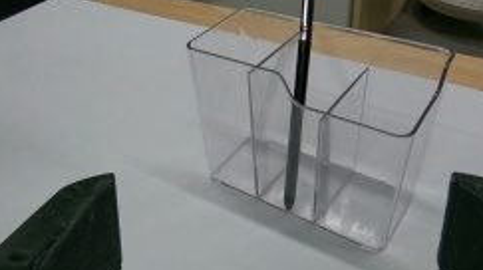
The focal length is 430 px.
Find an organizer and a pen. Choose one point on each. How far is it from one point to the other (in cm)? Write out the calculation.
Organizer: at (378, 74), depth ≈ 24.3 cm
Pen: at (305, 40), depth ≈ 24.4 cm
Offset in the image plane ≈ 4.6 cm
Depth offset = 24.4 - 24.3 = 0.1 cm
Distance = √(offset in the image plane² + depth offset²) = √(4.6² + 0.1²) = 4.6 cm
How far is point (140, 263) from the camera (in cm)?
25.5
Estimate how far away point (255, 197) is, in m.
0.285
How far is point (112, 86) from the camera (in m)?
0.409
